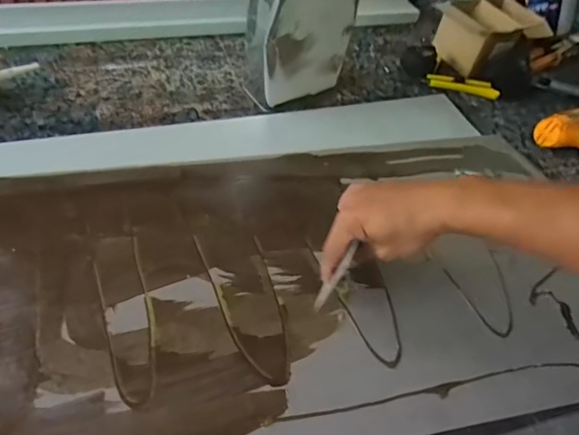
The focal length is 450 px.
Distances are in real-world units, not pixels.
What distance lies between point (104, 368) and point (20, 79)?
0.62 m

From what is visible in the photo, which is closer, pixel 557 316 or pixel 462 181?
pixel 462 181

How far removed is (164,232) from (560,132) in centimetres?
67.6

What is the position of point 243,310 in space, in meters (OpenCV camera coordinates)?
(-0.052, 0.104, 0.492)

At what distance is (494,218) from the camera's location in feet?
1.28

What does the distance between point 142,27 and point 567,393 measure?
95.9cm

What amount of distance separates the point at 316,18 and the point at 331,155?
0.22m

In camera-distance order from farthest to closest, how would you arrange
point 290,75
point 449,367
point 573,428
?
point 573,428 → point 290,75 → point 449,367

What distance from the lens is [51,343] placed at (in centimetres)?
42.7

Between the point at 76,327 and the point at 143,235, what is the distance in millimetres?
135

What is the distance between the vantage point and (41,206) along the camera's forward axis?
0.54 m

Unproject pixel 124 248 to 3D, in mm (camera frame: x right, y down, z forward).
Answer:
(-194, 37, 512)

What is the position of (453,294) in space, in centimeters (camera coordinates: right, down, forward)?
(19.7, 9.5, 56.5)

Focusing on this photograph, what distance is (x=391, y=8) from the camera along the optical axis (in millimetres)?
1181

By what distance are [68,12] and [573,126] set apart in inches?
37.88

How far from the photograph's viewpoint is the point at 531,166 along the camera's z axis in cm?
79.4

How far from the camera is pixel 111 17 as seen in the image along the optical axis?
3.025ft

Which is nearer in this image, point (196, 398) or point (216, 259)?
point (196, 398)

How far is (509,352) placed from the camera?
0.54m

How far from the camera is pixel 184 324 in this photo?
46.8 centimetres

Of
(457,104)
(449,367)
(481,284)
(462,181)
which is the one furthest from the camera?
(457,104)

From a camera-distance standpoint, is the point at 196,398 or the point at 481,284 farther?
the point at 481,284

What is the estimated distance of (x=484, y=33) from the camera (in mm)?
937
